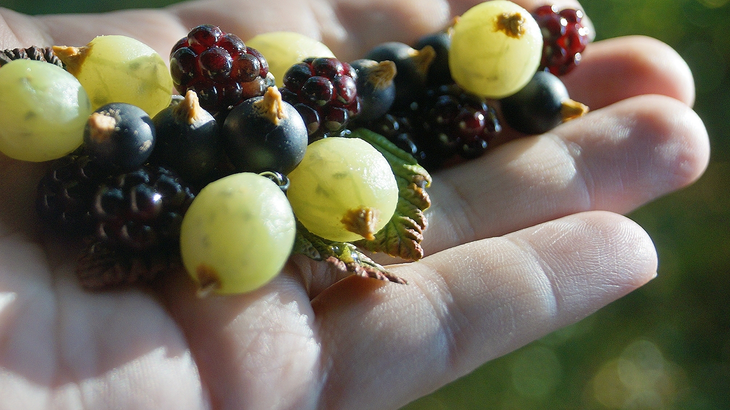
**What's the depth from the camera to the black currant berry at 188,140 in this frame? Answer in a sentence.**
The camera is 13.1cm from the black currant berry at 188,140.

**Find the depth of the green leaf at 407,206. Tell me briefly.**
About 14.4cm.

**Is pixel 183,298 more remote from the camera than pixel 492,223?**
no

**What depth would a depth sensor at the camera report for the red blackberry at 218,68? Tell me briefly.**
13.7cm.

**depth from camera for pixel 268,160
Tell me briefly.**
Around 13.0cm.

